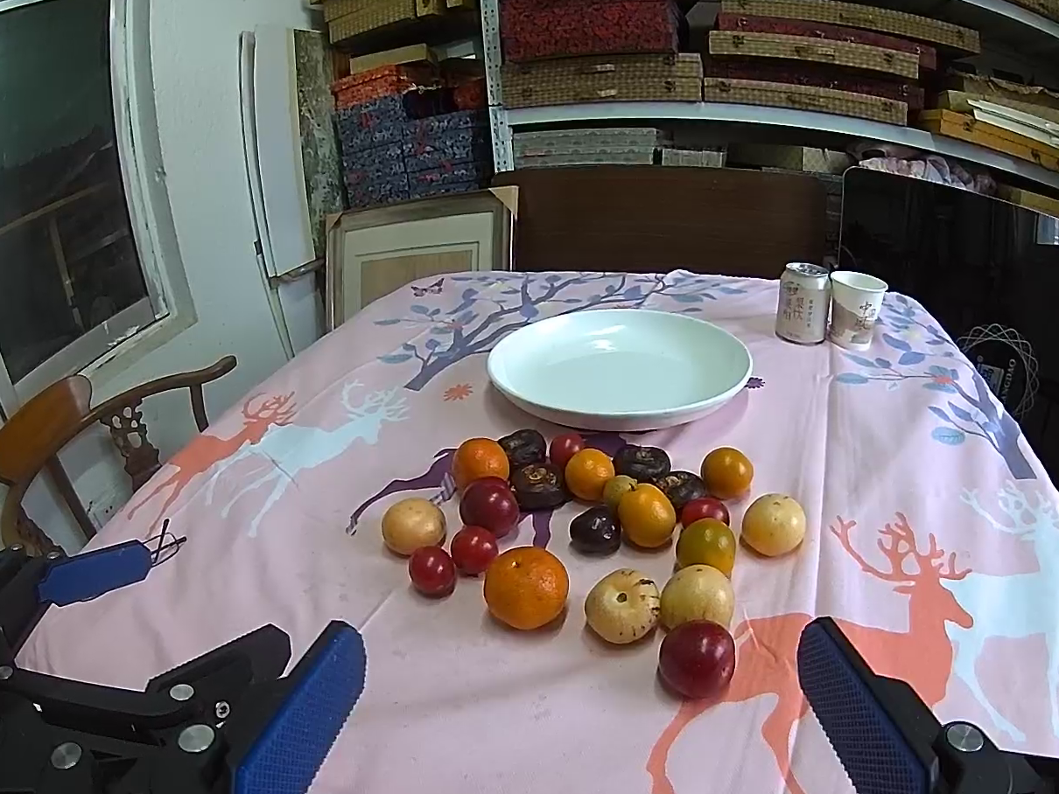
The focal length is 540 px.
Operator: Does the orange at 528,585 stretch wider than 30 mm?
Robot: Yes.
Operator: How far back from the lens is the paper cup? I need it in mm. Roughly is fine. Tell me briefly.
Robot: About 543 mm.
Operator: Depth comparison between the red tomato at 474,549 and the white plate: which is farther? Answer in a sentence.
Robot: The white plate, it's more distant.
